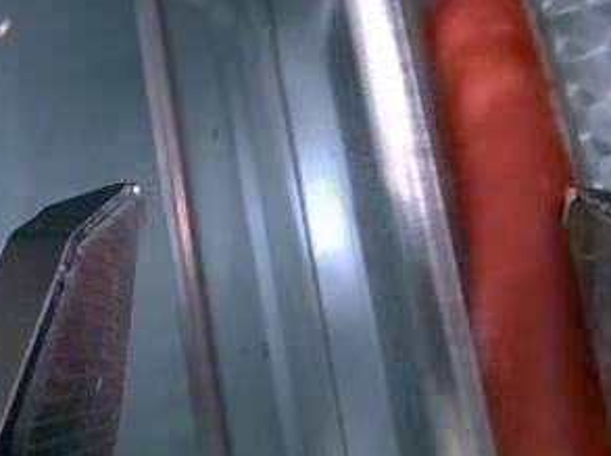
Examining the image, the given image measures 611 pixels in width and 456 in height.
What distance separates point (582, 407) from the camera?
3.86 inches

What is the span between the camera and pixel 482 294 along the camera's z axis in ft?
0.33

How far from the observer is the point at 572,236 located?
0.316 feet

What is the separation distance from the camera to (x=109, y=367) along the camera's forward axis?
0.08 metres

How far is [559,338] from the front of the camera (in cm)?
9.9

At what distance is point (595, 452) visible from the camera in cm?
9.7

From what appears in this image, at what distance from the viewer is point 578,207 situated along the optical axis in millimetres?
96

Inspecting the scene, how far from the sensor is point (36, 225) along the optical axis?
0.08 m

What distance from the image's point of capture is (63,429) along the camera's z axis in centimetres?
6.9
